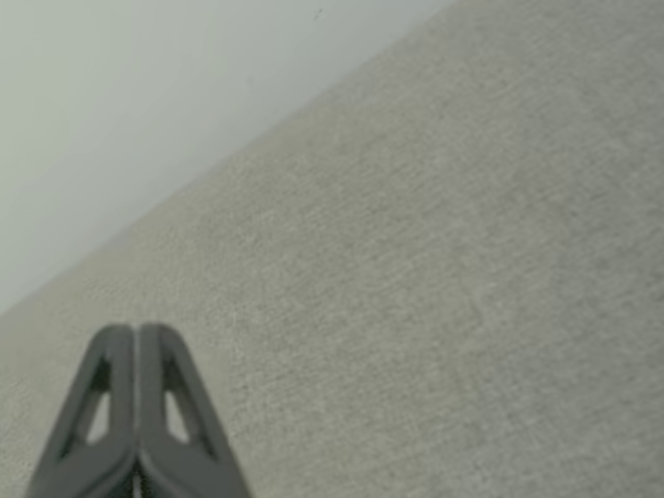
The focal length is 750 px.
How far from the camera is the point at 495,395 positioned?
0.236 meters

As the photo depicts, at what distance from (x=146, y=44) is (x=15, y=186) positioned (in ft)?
0.595

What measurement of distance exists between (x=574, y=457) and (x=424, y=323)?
0.232ft

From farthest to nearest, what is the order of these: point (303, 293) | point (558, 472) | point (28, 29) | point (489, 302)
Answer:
point (28, 29), point (303, 293), point (489, 302), point (558, 472)

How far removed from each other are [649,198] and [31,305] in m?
0.381

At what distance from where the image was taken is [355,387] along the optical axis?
26.3cm

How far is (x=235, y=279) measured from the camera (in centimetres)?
35.0

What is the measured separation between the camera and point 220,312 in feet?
1.109

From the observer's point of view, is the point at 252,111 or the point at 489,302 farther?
the point at 252,111

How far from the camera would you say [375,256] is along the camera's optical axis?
0.308 m

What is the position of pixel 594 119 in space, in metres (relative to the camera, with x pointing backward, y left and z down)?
(-0.299, -0.089, -0.045)

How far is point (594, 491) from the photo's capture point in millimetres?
205

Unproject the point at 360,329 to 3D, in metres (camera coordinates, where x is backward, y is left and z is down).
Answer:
(-0.283, -0.009, 0.029)

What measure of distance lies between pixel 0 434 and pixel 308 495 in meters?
0.212

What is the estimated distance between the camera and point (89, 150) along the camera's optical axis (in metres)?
0.638

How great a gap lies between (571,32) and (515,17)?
0.143 ft

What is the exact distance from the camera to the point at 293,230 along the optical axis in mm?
354

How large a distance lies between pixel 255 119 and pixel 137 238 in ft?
0.724

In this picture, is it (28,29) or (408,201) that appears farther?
(28,29)

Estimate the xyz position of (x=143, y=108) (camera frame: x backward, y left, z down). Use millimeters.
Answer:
(-626, 158, -121)

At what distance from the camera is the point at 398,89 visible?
15.89 inches

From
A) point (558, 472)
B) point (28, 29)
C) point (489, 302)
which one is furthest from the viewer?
point (28, 29)

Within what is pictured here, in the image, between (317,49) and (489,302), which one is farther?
(317,49)
